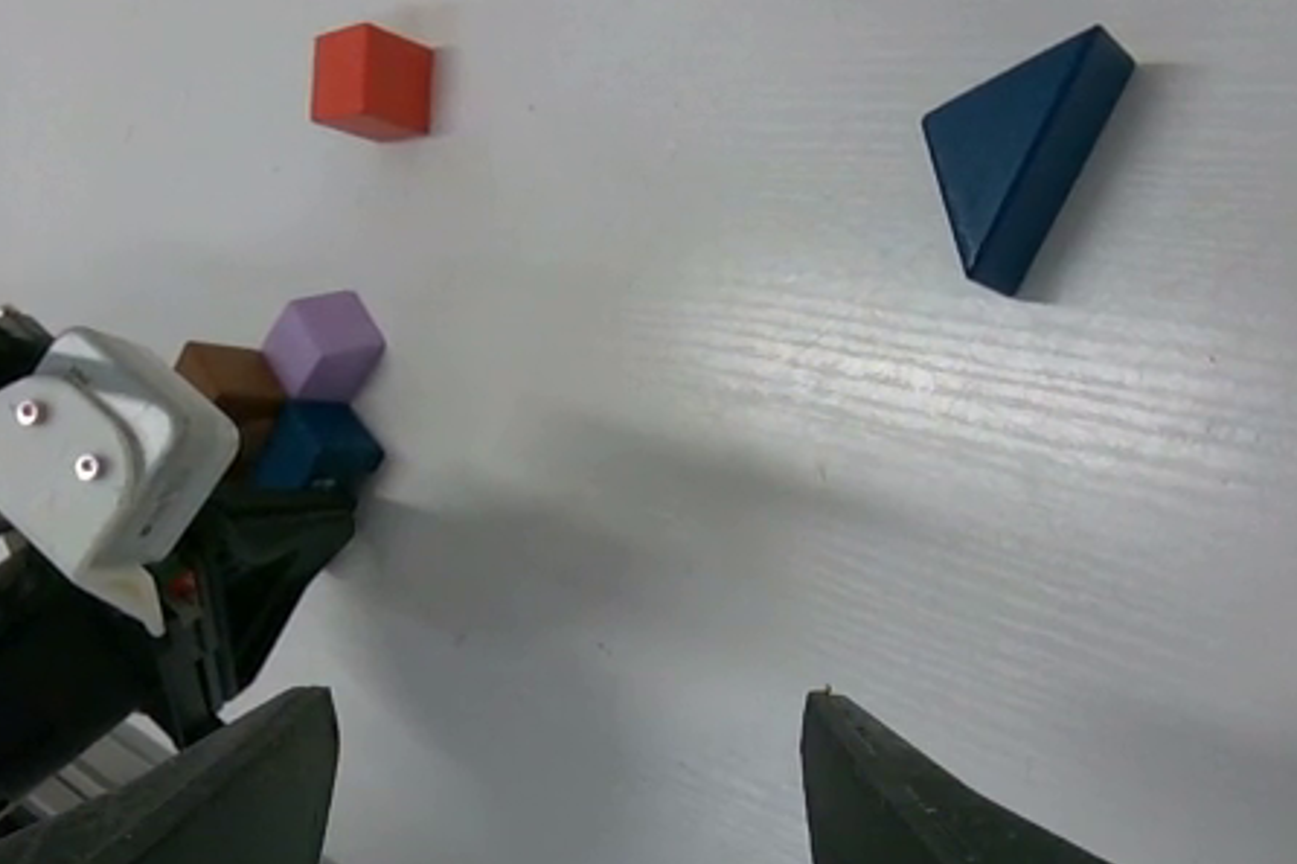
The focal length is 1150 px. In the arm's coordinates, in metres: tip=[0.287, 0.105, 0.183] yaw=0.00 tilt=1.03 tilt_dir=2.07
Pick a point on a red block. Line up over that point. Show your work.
Red block: pixel (370, 77)
Spot straight below the gripper: (1020, 641)
Gap right in the picture ≈ -0.204 m
Gap up in the picture ≈ 0.180 m
Picture right, in the arm's axes = (cos(yaw), sin(yaw)) = (cos(0.00), sin(0.00)) = (1.000, 0.000)
Picture up, in the arm's axes = (-sin(yaw), cos(yaw)) = (0.000, 1.000)
Move = gap right × picture right + gap up × picture up = -0.204 × (1.000, 0.000) + 0.180 × (0.000, 1.000) = (-0.204, 0.180) m
New position = tip + move = (0.287, 0.105) + (-0.204, 0.180) = (0.083, 0.285) m
Distance to move = √((-0.204)² + 0.180²) = 0.272 m
Already lined up (within 0.02 m)? 0.272 ≥ 0.02, so no
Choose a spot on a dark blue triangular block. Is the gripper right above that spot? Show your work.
Dark blue triangular block: pixel (1010, 144)
Spot straight below the gripper: (1020, 641)
Gap right in the picture ≈ 0.009 m
Gap up in the picture ≈ 0.110 m
Picture right, in the arm's axes = (cos(yaw), sin(yaw)) = (cos(0.00), sin(0.00)) = (1.000, 0.000)
Picture up, in the arm's axes = (-sin(yaw), cos(yaw)) = (0.000, 1.000)
Move = gap right × picture right + gap up × picture up = 0.009 × (1.000, 0.000) + 0.110 × (0.000, 1.000) = (0.009, 0.110) m
New position = tip + move = (0.287, 0.105) + (0.009, 0.110) = (0.296, 0.215) m
Distance to move = √(0.009² + 0.110²) = 0.110 m
Lined up (within 0.02 m)? 0.110 ≥ 0.02, so no
